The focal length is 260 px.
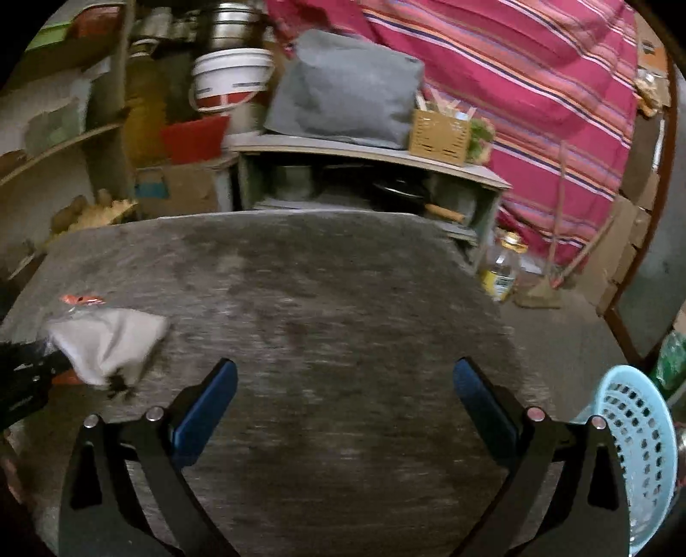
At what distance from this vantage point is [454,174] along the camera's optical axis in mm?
580

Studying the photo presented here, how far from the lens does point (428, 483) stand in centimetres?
12.1

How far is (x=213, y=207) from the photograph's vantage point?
58.3 centimetres

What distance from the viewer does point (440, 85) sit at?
0.733 metres

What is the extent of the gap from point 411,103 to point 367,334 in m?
0.663

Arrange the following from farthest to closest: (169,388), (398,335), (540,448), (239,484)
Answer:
1. (398,335)
2. (169,388)
3. (239,484)
4. (540,448)

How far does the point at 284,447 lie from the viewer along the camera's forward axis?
13.7cm

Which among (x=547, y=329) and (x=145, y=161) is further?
(x=547, y=329)

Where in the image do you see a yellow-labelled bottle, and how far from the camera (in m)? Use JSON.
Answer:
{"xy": [501, 269], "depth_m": 0.919}

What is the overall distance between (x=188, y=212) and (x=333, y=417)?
26.34 inches

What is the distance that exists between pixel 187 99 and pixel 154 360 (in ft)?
3.321

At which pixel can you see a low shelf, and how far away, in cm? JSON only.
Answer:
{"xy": [372, 154], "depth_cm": 59.8}

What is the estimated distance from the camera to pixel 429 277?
27.9 centimetres

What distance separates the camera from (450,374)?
0.185m

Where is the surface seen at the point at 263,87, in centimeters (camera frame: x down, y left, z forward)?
(-68.2, 28.4, 71.2)

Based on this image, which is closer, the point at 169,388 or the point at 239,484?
the point at 239,484

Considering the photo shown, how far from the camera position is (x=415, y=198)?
68.9cm

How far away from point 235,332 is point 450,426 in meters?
0.183

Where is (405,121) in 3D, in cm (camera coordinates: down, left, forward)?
(-43.6, -16.8, 61.3)

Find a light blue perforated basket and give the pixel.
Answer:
(634,449)
